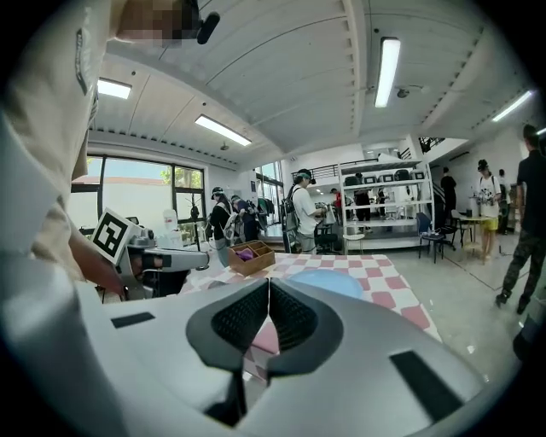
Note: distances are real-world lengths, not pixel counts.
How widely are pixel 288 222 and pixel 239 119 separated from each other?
189.5cm

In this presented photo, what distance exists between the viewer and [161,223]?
251.5 cm

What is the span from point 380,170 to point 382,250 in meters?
1.855

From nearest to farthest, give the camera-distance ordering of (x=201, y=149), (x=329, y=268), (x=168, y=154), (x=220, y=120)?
(x=329, y=268) < (x=220, y=120) < (x=168, y=154) < (x=201, y=149)

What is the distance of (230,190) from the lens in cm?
357.4

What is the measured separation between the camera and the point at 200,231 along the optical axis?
3.363 metres

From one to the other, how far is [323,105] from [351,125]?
3.361 ft

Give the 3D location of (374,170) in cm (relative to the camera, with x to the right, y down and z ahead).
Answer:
(238.1, -104.5, 240.0)

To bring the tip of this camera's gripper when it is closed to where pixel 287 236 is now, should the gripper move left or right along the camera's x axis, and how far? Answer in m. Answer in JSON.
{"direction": "right", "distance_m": 0.199}

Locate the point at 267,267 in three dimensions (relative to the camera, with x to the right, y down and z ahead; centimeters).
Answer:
(-2.0, 26.5, 63.0)

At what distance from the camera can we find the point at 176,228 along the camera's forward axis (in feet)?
7.792

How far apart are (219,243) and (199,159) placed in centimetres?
256.0

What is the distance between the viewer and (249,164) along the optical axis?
4.092 meters

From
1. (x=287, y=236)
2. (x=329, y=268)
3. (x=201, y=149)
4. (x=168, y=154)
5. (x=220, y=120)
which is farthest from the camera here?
(x=201, y=149)

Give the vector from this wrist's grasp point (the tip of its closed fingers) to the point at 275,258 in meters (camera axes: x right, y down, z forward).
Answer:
(0.035, 0.204, 0.649)

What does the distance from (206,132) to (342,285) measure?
3237mm

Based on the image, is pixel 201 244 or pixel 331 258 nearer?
pixel 331 258

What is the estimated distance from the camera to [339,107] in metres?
1.803

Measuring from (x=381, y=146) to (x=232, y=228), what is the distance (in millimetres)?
9227

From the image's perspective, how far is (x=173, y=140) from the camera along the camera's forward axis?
7.337ft

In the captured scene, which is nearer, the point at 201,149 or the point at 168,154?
the point at 168,154

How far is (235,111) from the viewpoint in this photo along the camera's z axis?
5.595 feet

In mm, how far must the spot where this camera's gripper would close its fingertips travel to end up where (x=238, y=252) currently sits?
493

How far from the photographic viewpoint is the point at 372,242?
2.422m

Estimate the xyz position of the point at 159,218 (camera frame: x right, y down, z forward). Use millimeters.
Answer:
(-2639, 76, 2466)

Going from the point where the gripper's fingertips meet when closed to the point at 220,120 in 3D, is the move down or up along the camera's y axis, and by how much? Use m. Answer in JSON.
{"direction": "up", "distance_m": 1.858}

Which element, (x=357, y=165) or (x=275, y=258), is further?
(x=357, y=165)
